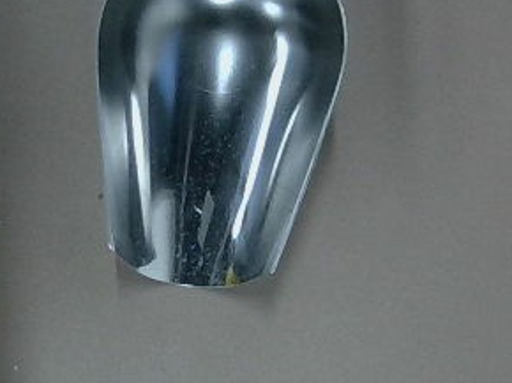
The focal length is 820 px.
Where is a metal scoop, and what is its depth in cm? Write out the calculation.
Position in the image: (221, 36)
Opposite edges: (99, 52), (343, 52)
Apparent size = 343 − 99 = 244 px
Physical size ≈ 9.6 cm
Depth = focal length × physical size ÷ apparent size = 820 × 9.6 ÷ 244 = 32.3 cm
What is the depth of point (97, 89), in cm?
33.0
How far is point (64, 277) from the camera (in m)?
0.361
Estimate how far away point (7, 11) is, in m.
0.356
